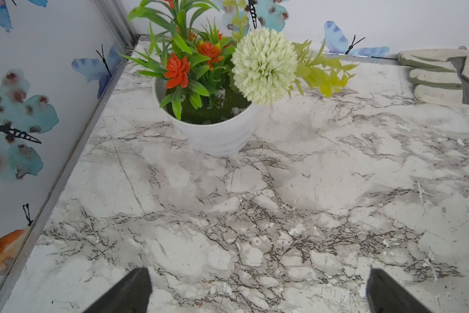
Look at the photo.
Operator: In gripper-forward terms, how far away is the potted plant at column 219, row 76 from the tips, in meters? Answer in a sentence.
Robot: For the fingertips to be even with the potted plant at column 219, row 76, the arm must advance 0.183m.
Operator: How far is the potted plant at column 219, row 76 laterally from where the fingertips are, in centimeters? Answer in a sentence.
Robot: The left/right displacement of the potted plant at column 219, row 76 relative to the tool tip is 3.7cm to the left.
